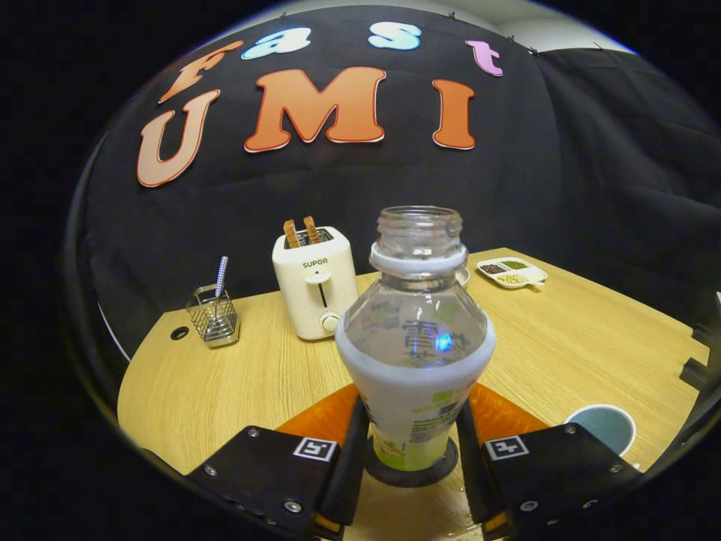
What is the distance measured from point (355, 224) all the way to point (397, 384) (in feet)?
1.989

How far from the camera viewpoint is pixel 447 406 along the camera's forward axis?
0.077 m

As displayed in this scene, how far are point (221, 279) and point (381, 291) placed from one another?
46.1cm

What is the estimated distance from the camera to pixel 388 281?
0.083 m

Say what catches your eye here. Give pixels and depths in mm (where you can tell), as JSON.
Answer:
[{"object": "small wire rack", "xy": [212, 317]}, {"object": "bottle", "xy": [413, 338], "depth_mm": 74}, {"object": "cream toaster", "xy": [315, 283], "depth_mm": 354}, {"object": "checked-handle utensil", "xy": [221, 276], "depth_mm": 443}, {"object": "wooden table", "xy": [242, 375], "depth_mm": 327}, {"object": "white divided dish", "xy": [512, 271], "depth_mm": 548}]

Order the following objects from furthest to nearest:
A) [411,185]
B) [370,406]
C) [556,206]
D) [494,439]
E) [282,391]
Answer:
1. [556,206]
2. [411,185]
3. [282,391]
4. [370,406]
5. [494,439]

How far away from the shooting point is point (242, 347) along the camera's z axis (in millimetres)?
387

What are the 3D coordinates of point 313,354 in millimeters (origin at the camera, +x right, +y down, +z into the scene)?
(-80, 150, 370)

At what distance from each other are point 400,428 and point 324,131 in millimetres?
665

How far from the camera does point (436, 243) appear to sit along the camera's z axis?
0.074 metres

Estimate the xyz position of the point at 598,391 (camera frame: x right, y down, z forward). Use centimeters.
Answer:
(32.8, 20.3, 18.2)

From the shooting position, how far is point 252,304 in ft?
1.727

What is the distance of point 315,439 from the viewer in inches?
2.90

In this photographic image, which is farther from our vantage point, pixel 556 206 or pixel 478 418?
pixel 556 206

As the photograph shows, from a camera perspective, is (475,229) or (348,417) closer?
(348,417)

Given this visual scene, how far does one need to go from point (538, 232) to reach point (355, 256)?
2.691ft

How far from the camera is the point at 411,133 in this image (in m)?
0.590

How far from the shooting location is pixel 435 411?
77mm
